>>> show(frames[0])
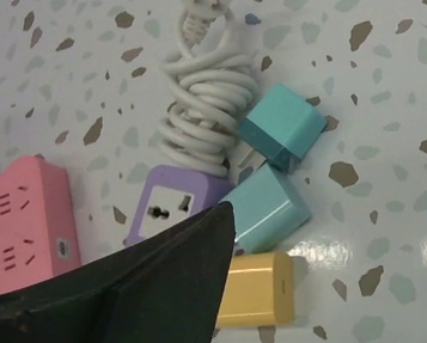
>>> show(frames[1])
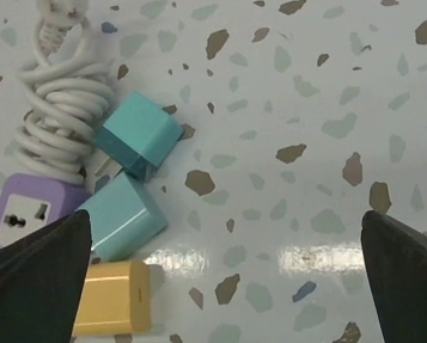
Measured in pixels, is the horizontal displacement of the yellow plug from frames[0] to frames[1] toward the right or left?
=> left
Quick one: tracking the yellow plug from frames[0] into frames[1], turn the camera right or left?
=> left
